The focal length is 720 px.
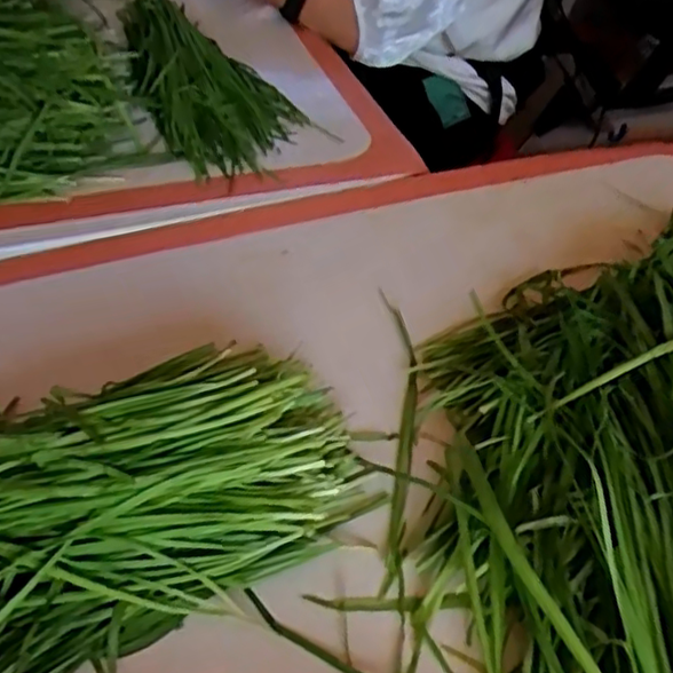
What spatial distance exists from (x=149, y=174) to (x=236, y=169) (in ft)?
0.259

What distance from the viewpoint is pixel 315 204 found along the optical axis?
65.6cm

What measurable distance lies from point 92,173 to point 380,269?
273 millimetres

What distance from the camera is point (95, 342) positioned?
521 mm

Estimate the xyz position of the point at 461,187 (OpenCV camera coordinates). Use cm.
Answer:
(12.0, -14.3, 68.7)

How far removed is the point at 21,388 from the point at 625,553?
391mm

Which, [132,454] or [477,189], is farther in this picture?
[477,189]

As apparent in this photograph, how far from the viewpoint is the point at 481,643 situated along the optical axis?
38.7 centimetres

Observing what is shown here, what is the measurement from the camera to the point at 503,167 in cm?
70.6

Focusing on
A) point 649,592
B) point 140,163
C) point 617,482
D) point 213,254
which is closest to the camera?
point 649,592

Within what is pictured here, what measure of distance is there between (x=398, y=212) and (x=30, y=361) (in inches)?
13.25

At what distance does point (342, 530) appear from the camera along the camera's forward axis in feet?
1.387

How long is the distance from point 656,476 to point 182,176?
470 mm

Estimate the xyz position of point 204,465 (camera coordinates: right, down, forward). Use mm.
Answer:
(-68, 66, 371)

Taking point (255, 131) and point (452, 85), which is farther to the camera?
point (452, 85)

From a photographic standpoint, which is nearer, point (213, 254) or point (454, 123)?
point (213, 254)

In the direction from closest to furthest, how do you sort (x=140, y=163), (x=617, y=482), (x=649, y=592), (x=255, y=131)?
(x=649, y=592) → (x=617, y=482) → (x=140, y=163) → (x=255, y=131)

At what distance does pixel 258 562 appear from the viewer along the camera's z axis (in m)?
0.395

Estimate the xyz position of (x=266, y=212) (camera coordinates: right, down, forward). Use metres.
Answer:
(-0.063, -0.112, 0.645)

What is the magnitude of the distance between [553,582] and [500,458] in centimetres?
7.7

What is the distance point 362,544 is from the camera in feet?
1.377

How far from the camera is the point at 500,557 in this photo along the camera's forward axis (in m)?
0.398

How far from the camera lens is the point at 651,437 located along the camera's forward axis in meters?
0.436
